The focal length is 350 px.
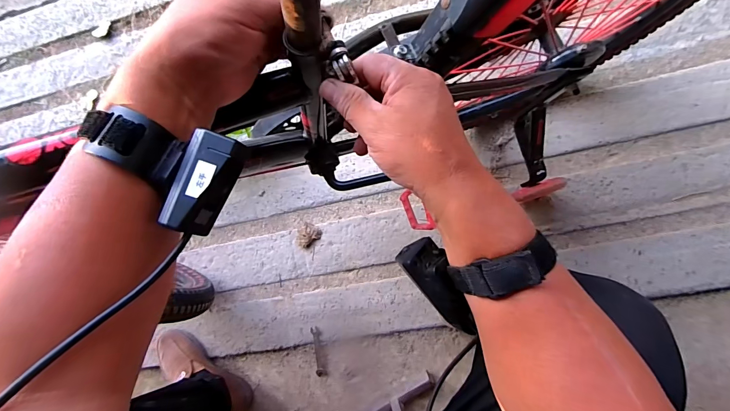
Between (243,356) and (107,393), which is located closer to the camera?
(107,393)

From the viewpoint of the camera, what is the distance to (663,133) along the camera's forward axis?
689 millimetres

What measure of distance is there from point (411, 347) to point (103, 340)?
648mm

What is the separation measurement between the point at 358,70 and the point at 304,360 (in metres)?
0.735

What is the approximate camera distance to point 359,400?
0.772 m

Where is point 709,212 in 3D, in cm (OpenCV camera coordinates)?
(64.6, 1.3, 65.9)

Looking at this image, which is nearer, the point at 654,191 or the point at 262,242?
the point at 654,191

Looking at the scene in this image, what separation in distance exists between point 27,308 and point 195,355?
0.724 m

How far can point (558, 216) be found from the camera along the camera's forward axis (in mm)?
716

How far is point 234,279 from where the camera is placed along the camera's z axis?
2.821 feet

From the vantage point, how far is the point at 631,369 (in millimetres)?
212

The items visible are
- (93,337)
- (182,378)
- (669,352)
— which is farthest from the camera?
(182,378)

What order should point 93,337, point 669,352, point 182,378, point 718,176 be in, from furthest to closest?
point 182,378 → point 718,176 → point 669,352 → point 93,337

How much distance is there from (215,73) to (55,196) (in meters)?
0.126

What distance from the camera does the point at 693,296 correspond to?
2.194ft

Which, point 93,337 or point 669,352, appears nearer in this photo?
point 93,337

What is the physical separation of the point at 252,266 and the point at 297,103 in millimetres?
615

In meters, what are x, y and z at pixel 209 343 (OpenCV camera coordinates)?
(-0.380, 0.338, 0.863)

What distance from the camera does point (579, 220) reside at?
70.2 cm

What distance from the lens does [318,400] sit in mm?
816

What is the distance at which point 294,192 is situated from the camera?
0.829 m

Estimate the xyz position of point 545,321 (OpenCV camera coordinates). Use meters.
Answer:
(0.110, 0.071, 0.214)

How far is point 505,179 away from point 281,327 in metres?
0.601
